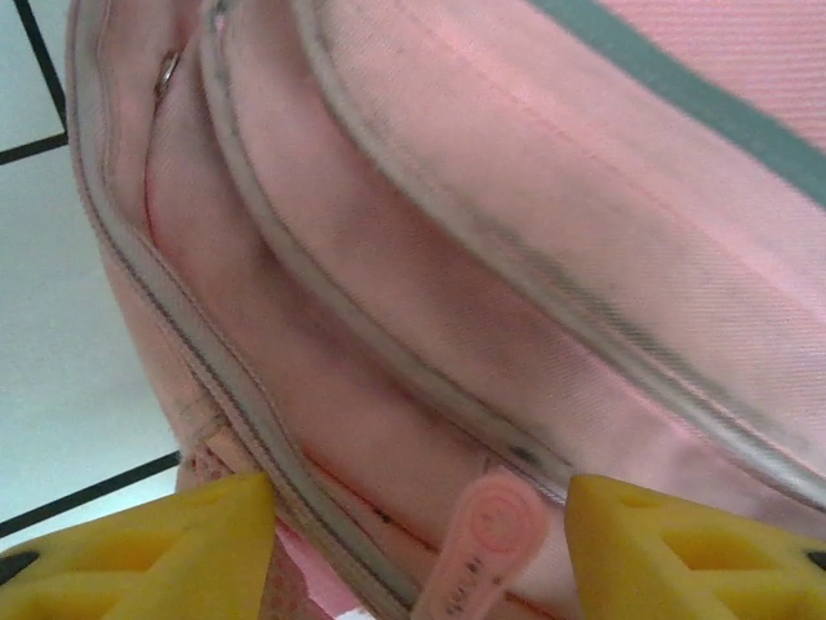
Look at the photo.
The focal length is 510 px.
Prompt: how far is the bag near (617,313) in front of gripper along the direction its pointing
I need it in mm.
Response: 20 mm

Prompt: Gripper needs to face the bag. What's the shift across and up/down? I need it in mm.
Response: right 39 mm, up 28 mm

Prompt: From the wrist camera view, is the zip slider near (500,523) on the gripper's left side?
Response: no

